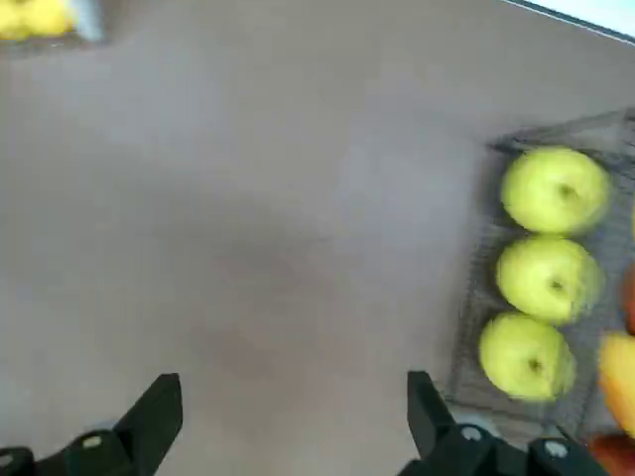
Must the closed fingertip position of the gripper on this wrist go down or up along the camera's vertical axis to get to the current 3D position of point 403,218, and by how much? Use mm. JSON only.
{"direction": "up", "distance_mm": 86}

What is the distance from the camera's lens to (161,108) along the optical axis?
1.980 ft

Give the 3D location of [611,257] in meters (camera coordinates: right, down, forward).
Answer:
(0.418, 0.025, 0.543)

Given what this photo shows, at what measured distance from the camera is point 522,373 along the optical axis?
1.597ft

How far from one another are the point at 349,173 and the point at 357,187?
0.084 ft

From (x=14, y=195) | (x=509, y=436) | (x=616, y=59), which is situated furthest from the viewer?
(x=14, y=195)

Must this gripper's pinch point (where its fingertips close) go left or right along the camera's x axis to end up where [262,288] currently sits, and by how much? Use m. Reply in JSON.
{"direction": "left", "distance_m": 0.081}

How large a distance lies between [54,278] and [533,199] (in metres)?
0.742

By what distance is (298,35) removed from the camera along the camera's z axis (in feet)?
1.883

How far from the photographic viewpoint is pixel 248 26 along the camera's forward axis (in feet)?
1.904

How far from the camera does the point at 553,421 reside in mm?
573

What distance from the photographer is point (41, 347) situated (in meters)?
0.657

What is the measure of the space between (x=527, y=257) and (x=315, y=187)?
1.007ft

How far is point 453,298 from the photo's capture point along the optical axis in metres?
0.579

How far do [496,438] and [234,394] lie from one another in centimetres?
59.8

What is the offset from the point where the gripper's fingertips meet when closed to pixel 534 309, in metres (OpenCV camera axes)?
(0.282, 0.035, 0.329)

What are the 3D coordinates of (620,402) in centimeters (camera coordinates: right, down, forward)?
(29.7, 16.0, 37.6)

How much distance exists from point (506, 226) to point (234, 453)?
567 mm

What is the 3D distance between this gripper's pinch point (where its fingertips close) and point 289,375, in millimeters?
491

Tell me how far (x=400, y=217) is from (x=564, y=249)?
21.5 cm

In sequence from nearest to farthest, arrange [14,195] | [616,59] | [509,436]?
[616,59], [509,436], [14,195]

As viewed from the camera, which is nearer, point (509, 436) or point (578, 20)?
point (578, 20)

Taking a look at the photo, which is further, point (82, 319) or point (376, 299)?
point (82, 319)

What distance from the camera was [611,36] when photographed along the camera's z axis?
0.529 metres

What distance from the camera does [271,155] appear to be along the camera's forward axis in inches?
23.31

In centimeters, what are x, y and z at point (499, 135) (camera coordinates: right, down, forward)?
(26.2, -15.1, 55.4)
